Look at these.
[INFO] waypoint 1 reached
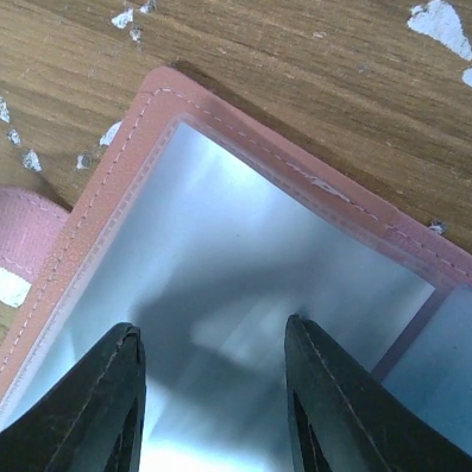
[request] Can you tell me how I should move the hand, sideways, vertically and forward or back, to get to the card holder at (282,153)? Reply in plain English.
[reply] 1.4 cm to the right, 3.6 cm up and 1.8 cm forward to get there.
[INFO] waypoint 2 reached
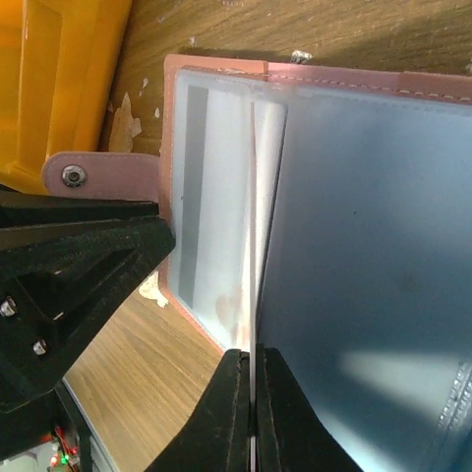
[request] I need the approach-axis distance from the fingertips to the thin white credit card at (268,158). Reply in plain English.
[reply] I'd say 3.6 cm.
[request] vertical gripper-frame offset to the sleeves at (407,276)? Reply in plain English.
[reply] A correction of 2.9 cm up.
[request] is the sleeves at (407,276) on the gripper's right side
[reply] yes
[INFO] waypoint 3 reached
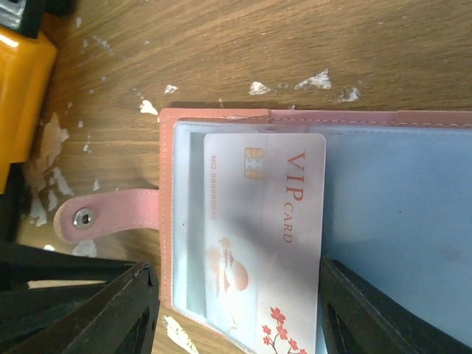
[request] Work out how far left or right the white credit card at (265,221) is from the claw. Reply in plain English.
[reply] Maybe 1.0 cm to the right.
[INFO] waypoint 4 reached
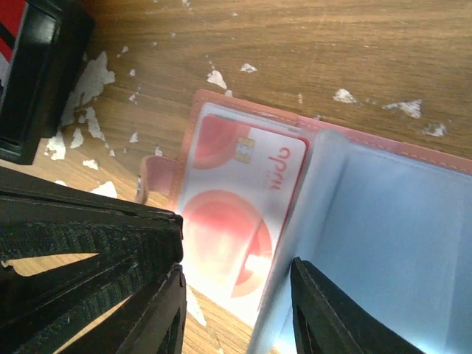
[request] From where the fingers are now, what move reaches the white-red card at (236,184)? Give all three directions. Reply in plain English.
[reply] 0.1 cm to the left, 0.9 cm up and 4.9 cm forward.
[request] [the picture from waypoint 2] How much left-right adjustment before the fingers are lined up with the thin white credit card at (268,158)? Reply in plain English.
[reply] Estimate: 0.4 cm to the right.
